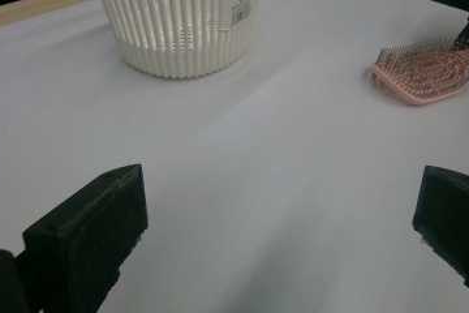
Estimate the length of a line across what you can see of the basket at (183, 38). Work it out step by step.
Real span ≈ 12.7 cm
Edges: (116, 39), (250, 39)
Span in pixels = 250 − 116 = 134 px
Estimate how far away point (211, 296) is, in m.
0.159
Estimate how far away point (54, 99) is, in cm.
24.0
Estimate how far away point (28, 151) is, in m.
0.205
